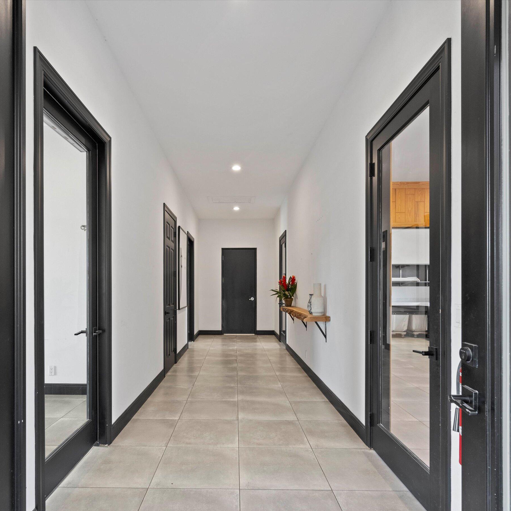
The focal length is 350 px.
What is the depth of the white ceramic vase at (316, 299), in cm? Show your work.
Edge pixels: (316, 282), (317, 315)
Physical span: about 35.1 cm
Span in pixels = sqrt((317 - 316)^2 + (315 - 282)^2) = 33 px
Depth = focal length * physical span / span in pixels = 350 * 35.1 / 33 = 372.3 cm
